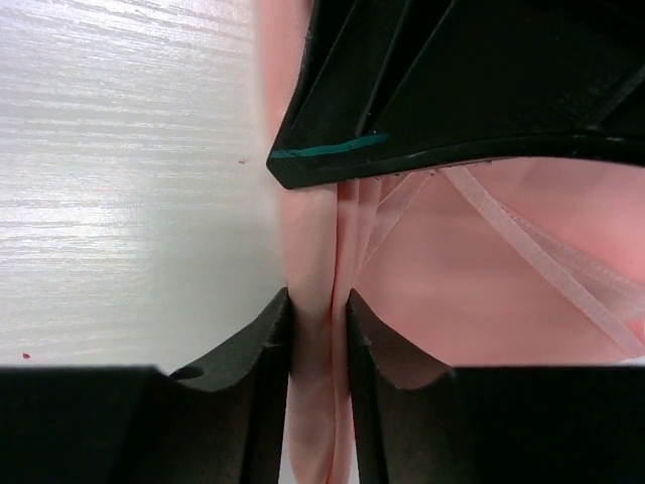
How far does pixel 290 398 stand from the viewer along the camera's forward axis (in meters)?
0.144

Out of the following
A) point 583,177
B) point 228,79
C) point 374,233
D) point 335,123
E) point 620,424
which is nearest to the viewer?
point 620,424

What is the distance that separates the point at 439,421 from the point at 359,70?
0.075 meters

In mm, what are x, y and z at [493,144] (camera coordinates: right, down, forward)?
(30, -17, 68)

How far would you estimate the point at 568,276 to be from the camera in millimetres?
188

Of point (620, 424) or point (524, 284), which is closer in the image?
point (620, 424)

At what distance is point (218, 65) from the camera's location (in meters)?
0.126

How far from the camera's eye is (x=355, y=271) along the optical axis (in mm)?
149

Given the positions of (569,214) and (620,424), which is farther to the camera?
(569,214)

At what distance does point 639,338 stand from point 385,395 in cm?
22.9

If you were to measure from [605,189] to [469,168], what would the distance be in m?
0.079

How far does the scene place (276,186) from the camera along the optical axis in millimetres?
141

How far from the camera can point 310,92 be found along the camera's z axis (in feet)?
0.330

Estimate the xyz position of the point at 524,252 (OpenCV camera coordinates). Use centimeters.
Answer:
(9.2, 0.4, 17.7)

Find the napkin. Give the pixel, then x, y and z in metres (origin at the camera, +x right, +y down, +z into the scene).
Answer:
(474, 292), at (0.068, 0.022, 0.175)

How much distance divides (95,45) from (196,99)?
0.031 m

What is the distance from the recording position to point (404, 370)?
76mm

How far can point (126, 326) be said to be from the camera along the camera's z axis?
0.449 ft
